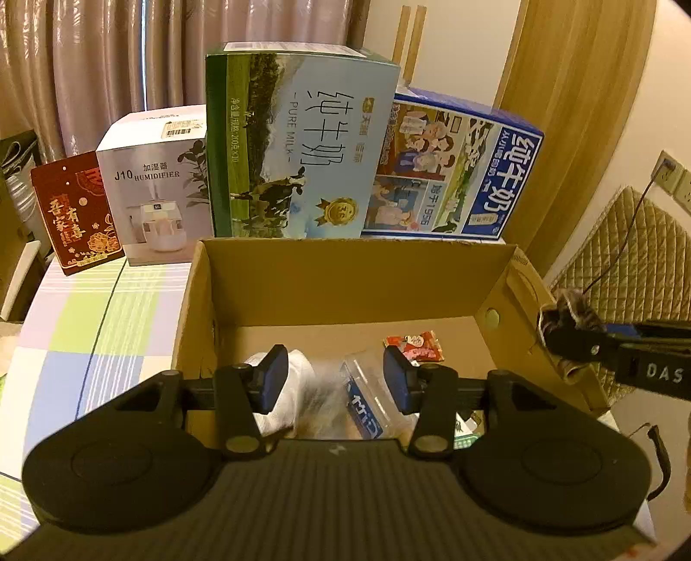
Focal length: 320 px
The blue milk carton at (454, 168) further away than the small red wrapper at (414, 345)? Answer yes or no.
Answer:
Yes.
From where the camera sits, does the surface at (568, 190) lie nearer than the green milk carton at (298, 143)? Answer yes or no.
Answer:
No.
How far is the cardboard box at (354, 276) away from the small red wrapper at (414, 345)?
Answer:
Approximately 11.1 cm.
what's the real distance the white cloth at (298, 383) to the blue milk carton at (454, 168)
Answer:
Approximately 37.0 cm.
